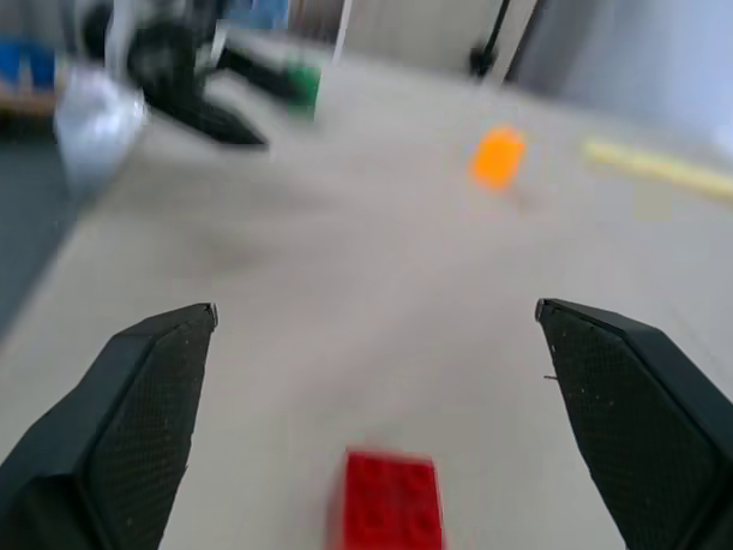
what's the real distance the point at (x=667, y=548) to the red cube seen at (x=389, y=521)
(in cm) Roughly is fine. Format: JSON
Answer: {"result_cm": 9}
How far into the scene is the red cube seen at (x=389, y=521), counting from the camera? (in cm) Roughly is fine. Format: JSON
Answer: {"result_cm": 14}
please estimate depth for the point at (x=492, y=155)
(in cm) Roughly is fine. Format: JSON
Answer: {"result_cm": 44}
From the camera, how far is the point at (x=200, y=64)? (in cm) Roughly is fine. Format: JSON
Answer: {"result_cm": 30}
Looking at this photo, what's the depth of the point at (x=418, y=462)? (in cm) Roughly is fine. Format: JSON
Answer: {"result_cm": 16}
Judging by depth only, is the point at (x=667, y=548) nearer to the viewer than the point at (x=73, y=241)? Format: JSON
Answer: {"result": true}
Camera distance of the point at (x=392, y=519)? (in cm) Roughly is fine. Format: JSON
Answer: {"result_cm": 14}
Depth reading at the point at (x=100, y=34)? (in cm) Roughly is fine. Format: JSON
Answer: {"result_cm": 28}
